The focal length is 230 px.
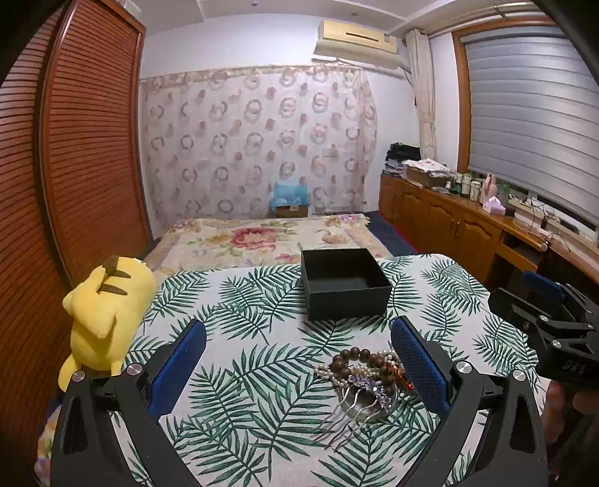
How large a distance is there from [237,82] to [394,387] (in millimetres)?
2329

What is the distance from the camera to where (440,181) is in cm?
156.3

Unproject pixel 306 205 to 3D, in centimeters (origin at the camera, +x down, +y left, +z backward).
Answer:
(-45.9, -7.3, -211.5)

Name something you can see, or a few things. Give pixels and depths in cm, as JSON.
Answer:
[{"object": "palm-leaf tablecloth", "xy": [243, 360], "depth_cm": 27.6}, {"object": "yellow plush toy", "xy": [106, 311], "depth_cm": 40.8}, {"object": "empty black box", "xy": [345, 283], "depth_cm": 43.2}, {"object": "floral cover", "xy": [262, 239], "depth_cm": 128.7}]

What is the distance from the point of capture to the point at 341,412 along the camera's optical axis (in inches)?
8.24

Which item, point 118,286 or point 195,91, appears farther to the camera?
point 195,91

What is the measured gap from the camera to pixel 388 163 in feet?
7.088

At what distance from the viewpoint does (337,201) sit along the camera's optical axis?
7.530ft

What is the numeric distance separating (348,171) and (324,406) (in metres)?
2.245

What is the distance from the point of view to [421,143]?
1.855 m

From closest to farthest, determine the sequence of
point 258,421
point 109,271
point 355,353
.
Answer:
1. point 258,421
2. point 355,353
3. point 109,271

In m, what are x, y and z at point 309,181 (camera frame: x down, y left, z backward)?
(-0.721, -0.099, -2.190)

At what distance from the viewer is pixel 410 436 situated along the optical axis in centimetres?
16.9

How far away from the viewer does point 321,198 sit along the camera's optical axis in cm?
226.5

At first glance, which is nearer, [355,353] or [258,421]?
[258,421]

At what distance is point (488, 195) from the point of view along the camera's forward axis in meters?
1.189

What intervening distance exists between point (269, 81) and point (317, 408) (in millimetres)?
2312

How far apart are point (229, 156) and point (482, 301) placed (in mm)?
2137
